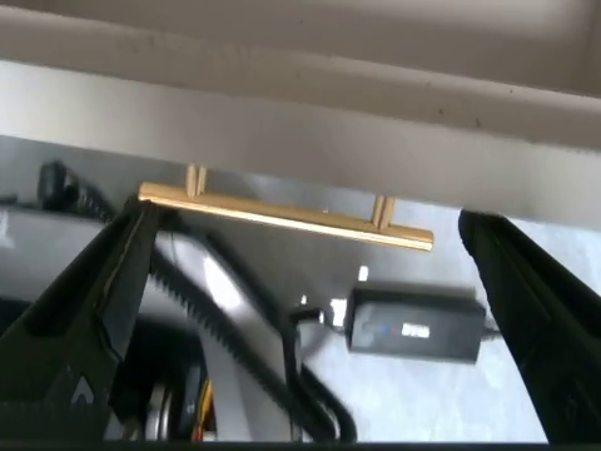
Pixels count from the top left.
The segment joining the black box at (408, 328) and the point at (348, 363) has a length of 0.126 metres.
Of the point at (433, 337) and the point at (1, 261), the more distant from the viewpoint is the point at (433, 337).
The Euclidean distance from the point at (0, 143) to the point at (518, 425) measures 0.991 metres.
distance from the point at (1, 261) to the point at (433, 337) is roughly 0.594 metres
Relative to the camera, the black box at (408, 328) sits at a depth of 0.649 metres.
